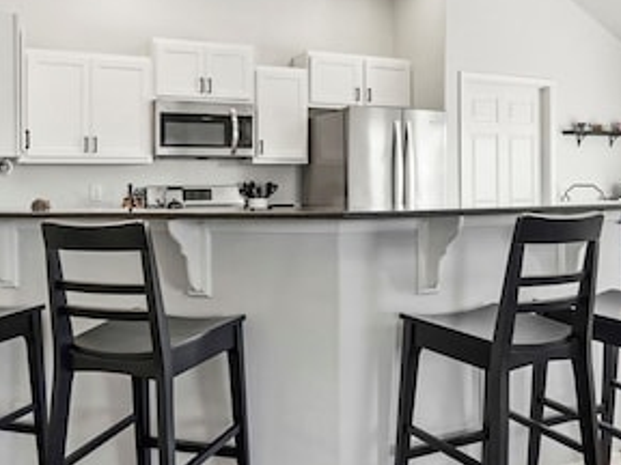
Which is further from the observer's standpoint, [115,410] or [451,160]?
[451,160]

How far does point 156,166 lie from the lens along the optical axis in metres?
4.95

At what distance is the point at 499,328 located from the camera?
1847mm

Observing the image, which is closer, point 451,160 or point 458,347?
point 458,347

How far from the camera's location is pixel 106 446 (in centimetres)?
251

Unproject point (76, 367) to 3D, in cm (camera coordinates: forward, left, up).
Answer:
(197, 65, -37)

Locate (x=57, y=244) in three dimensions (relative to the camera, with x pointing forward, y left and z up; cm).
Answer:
(189, 69, -3)

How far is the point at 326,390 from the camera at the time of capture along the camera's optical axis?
2221mm

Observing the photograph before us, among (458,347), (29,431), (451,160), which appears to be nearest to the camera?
(458,347)

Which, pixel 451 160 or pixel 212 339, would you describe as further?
pixel 451 160

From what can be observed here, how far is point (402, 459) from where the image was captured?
2189 millimetres

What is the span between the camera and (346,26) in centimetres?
549

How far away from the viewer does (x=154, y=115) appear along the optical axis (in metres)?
4.67

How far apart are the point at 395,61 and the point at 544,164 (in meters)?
1.55

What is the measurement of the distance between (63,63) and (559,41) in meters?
4.01

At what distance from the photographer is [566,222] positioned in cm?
183

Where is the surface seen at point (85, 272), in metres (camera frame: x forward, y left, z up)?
(2.49, 0.80, -0.14)

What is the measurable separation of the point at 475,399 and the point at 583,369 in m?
0.55

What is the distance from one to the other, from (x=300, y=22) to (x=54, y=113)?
2.03 metres

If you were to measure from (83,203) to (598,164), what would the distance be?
4409 mm

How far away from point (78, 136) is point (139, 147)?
394mm

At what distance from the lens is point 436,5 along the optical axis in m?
5.15

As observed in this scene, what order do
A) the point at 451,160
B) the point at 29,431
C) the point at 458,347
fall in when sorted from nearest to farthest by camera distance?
1. the point at 458,347
2. the point at 29,431
3. the point at 451,160
